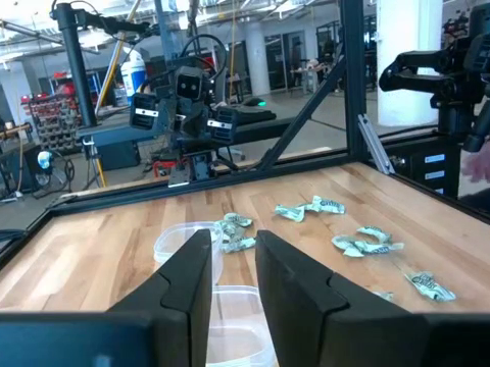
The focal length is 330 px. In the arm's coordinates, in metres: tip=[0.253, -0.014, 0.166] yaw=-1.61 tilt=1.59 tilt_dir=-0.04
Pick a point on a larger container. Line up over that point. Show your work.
Larger container: at (240, 347)
Spot straight below the gripper: below the image
Error right in the image ~ -0.007 m
Error up in the image ~ 0.106 m
Image right, in the arm's axes = (cos(yaw), sin(yaw)) = (cos(-1.61), sin(-1.61)) = (-0.039, -0.999)
Image up, in the arm's axes = (-sin(yaw), cos(yaw)) = (0.999, -0.039)
Move = error right * image right + error up * image up = -0.007 * (-0.039, -0.999) + 0.106 * (0.999, -0.039) = (0.106, 0.003) m
New position = tip + move = (0.253, -0.014) + (0.106, 0.003) = (0.359, -0.011) m
Length of the move = sqrt(0.106**2 + 0.003**2) = 0.106 m
Lined up before moving (within 0.02 m)? 0.106 >= 0.02, so no
